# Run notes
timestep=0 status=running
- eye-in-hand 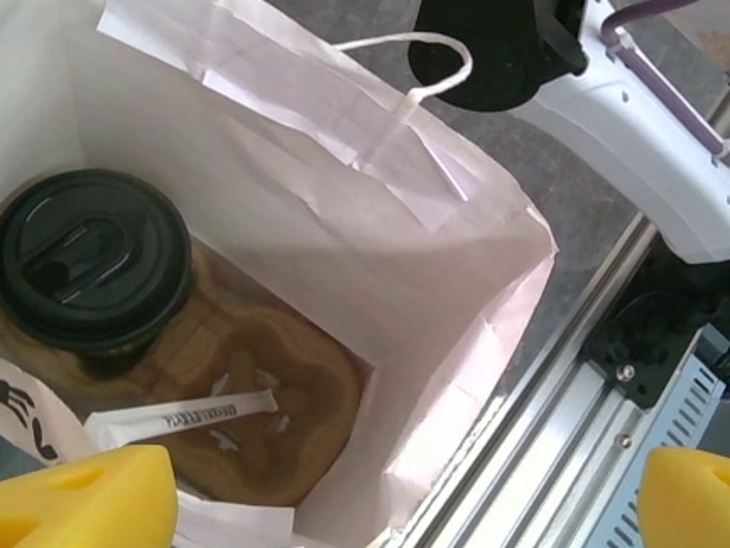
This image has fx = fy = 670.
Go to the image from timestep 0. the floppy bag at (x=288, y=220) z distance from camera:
324 mm.
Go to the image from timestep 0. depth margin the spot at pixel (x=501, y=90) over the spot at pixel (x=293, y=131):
46 mm.
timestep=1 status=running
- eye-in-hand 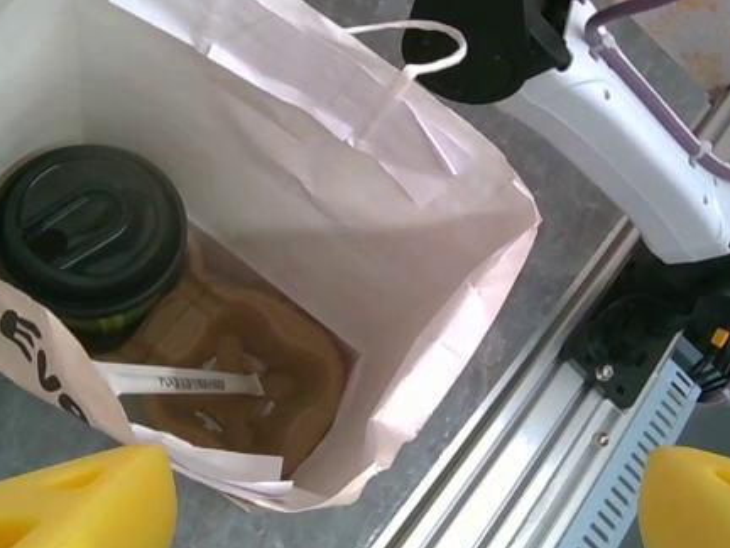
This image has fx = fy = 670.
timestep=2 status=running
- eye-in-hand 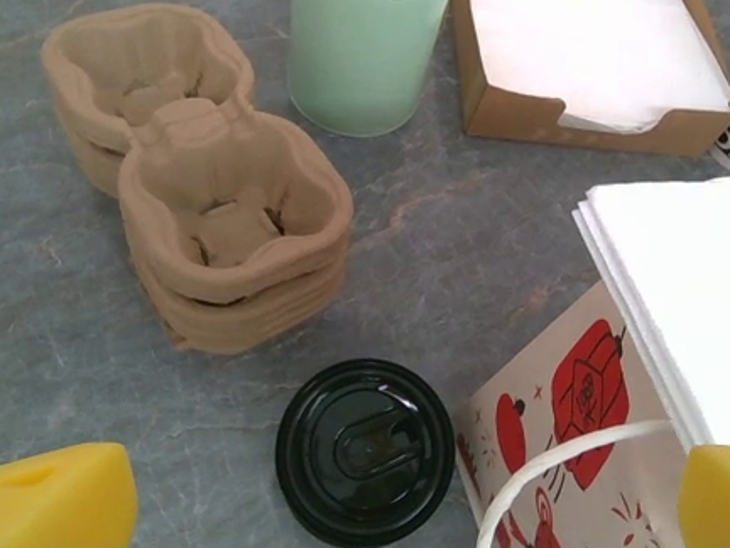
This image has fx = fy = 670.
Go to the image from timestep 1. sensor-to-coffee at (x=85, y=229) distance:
315 mm.
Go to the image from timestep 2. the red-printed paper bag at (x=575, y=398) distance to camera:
242 mm.
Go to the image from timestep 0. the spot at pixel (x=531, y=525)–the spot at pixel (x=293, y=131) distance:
336 mm.
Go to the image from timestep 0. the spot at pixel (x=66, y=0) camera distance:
238 mm.
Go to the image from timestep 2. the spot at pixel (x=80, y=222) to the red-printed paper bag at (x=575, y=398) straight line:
337 mm.
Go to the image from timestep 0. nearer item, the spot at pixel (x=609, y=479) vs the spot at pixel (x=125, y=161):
The spot at pixel (x=125, y=161).
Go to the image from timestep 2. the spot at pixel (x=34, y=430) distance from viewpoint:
381 mm.
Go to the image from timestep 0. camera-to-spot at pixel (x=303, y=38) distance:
217 mm.
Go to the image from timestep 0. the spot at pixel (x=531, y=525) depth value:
461 mm.
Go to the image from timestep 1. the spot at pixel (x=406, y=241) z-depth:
296 mm.
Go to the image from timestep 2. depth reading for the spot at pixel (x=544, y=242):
480 mm.
